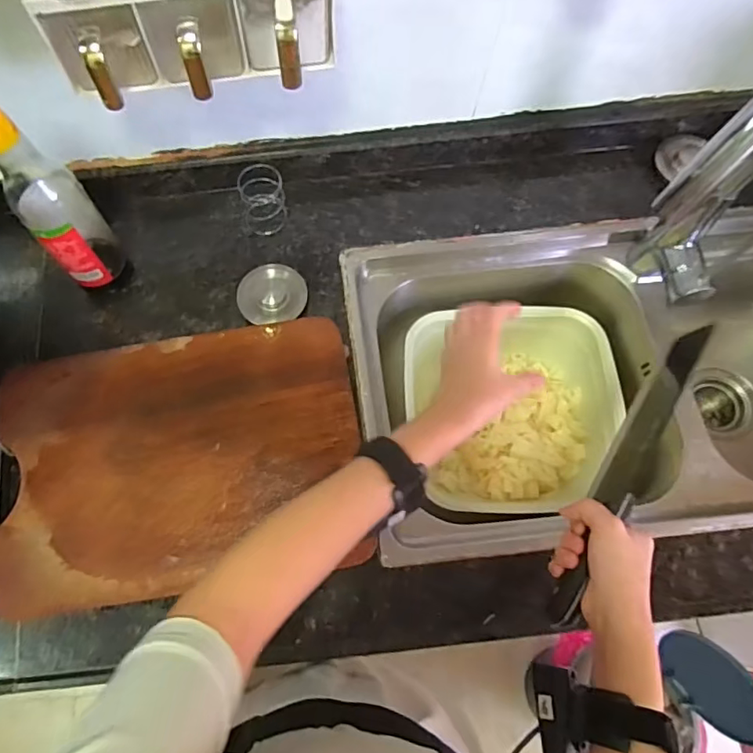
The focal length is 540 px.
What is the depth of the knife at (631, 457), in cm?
49.5
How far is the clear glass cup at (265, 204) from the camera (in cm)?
66.9
